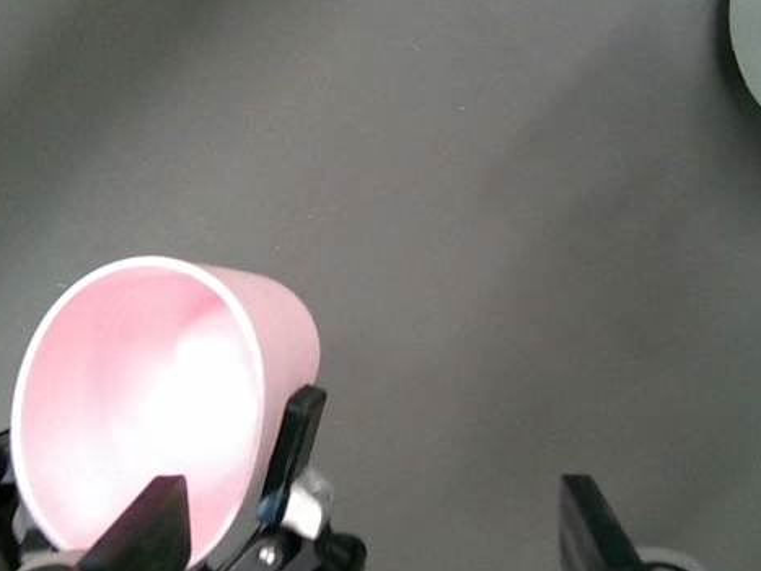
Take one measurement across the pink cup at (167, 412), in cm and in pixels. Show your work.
Real size ≈ 7.8 cm
Edges: (17, 386), (277, 432)
Apparent size = sqrt((277 - 17)^2 + (432 - 386)^2) = 264 px
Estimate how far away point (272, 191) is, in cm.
56.0
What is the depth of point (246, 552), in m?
0.20
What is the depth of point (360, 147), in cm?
54.9
